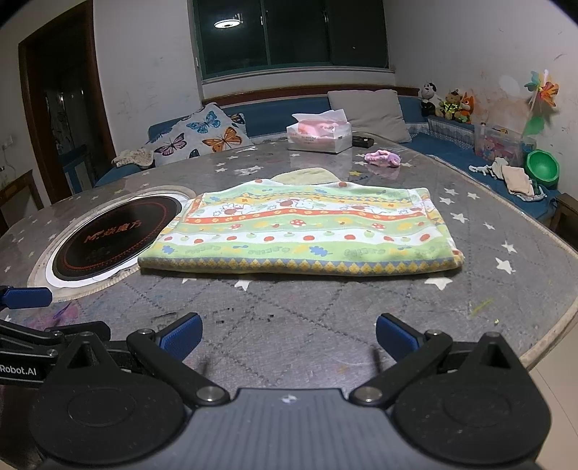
(1) Can you tell how far the bench near (361, 303) is from the camera?
Solution: ~19.2 cm
(2) How far apart, point to point, are the folded cloth near (307, 231) and the bench near (361, 303)?
Solution: ~8.3 cm
(3) How far are the spot at (144, 142) and the spot at (281, 109) from each other?
Solution: ~109.2 cm
(4) The folded cloth near (307, 231) — depth?
Solution: ~24.0 cm
(5) Depth to the spot at (254, 41), please.
Solution: ~203.5 cm
